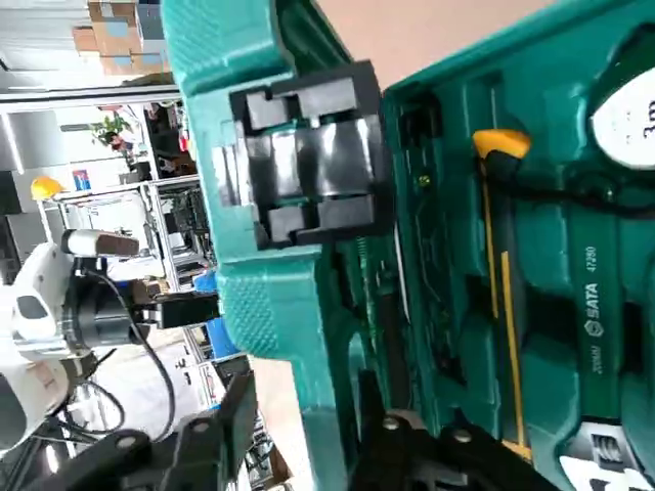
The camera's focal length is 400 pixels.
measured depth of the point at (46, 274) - 0.32m
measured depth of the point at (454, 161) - 0.29m
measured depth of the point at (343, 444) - 0.12m
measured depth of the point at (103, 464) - 0.09m
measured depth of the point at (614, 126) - 0.19m
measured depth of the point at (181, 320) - 0.38m
